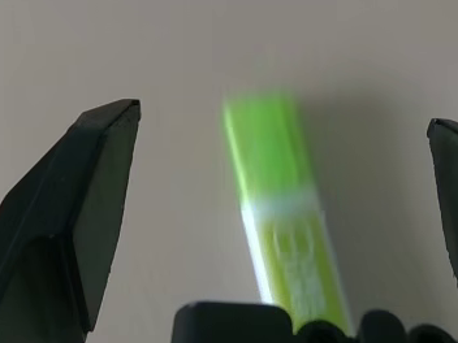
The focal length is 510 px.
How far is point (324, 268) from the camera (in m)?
0.15
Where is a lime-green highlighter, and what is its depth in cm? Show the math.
Position in the image: (296, 268)
Edge pixels: (245, 228), (320, 209)
Size in pixels = sqrt((320 - 245)^2 + (228 - 209)^2) = 77 px
True size: about 2.4 cm
Distance = focal length * true size / size in pixels = 510 * 2.4 / 77 = 15.9 cm
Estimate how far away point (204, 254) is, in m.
0.17
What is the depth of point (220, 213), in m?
0.17
